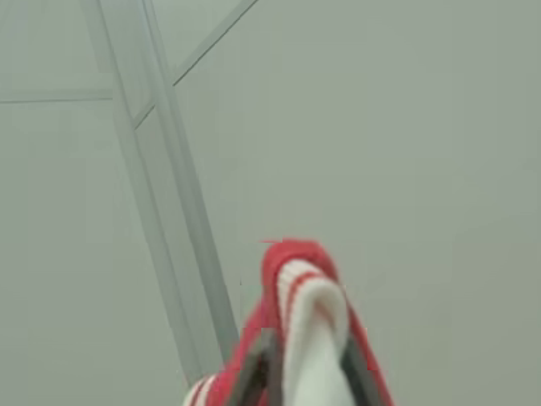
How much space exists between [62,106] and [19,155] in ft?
0.369

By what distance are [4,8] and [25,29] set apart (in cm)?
3.8

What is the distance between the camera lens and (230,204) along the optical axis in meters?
0.981

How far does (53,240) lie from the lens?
35.47 inches

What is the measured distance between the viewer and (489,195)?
632 millimetres

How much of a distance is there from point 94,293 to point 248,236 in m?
0.234

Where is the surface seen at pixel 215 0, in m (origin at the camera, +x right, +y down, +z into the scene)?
(-0.073, -0.266, 0.916)

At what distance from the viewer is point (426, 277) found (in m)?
0.704

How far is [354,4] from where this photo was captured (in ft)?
2.483

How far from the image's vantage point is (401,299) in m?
0.736

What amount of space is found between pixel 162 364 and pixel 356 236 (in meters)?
0.376

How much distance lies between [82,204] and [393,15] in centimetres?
45.0

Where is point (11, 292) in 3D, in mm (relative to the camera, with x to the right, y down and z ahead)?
(-358, 125, 900)

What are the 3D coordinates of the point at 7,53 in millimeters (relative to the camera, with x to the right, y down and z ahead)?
(-352, -197, 914)

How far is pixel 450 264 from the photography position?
679mm

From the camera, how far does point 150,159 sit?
3.212 feet

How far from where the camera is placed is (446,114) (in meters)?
0.669
